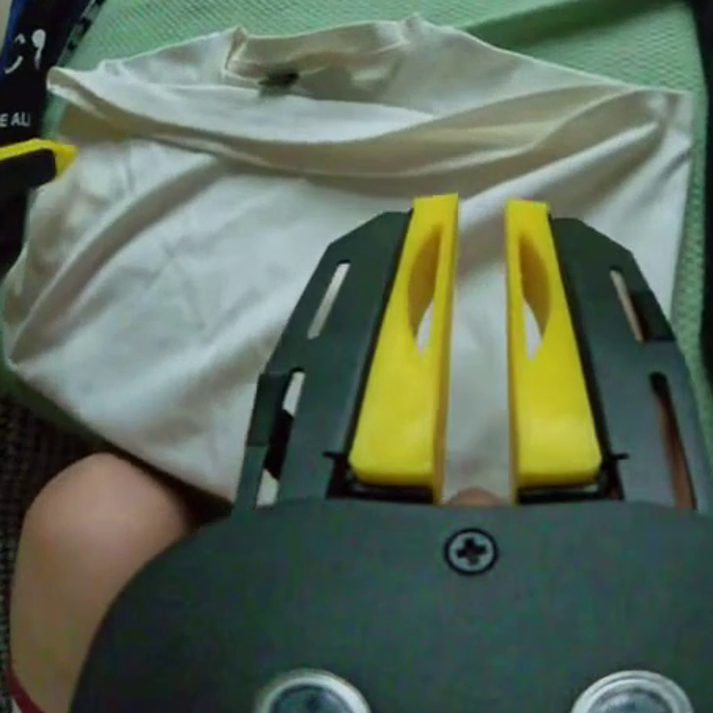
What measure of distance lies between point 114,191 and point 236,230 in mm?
133

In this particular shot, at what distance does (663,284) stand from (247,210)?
25.0 centimetres

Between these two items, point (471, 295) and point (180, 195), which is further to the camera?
point (180, 195)

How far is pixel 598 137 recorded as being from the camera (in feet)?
0.647

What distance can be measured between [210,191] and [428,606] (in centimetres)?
29.1

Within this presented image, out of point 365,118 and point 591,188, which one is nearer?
point 591,188

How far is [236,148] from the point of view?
0.921 ft

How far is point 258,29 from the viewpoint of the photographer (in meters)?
0.301

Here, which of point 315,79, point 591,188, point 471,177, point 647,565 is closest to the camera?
point 647,565

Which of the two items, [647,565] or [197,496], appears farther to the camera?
[197,496]

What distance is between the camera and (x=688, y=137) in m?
0.176

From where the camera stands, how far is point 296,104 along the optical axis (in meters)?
0.266

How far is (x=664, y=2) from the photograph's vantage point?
191 mm

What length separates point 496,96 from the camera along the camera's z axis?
0.224m

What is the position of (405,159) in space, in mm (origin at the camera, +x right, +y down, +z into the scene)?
(25, -113, 237)

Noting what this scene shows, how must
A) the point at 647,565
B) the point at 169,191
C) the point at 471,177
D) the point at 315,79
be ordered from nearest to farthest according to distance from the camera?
the point at 647,565 < the point at 471,177 < the point at 315,79 < the point at 169,191

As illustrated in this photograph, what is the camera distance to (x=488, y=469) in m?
0.211

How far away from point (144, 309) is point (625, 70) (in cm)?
36.1

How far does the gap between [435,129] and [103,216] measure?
0.260 metres

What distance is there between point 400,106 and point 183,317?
0.626ft

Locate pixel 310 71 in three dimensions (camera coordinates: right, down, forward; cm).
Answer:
(-4.1, -18.6, 25.9)

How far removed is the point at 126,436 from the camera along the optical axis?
28.8 centimetres

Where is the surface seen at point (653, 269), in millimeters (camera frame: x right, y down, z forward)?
(150, -37, 186)
